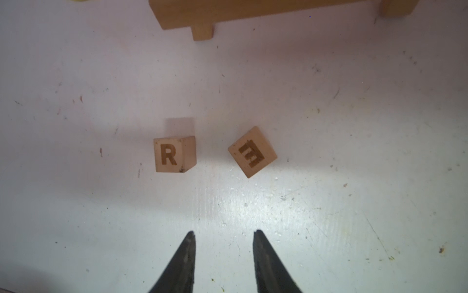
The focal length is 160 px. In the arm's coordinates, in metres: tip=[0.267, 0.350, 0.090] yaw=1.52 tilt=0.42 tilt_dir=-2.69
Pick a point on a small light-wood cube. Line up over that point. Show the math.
Small light-wood cube: at (252, 153)
Where the gripper would land: (244, 190)
Error right in the image ≈ 0.010 m
Error up in the image ≈ 0.041 m
Image right, in the arm's axes = (cos(yaw), sin(yaw)) = (cos(1.52), sin(1.52)) = (0.051, 0.999)
Image up, in the arm's axes = (-sin(yaw), cos(yaw)) = (-0.999, 0.051)
Move = error right × image right + error up × image up = 0.010 × (0.051, 0.999) + 0.041 × (-0.999, 0.051) = (-0.040, 0.012) m
Goal = tip + move = (0.267, 0.350) + (-0.040, 0.012) = (0.227, 0.362) m
Distance to move = √((-0.040)² + 0.012²) = 0.042 m
Lined up before moving (within 0.02 m)? 0.042 ≥ 0.02, so no
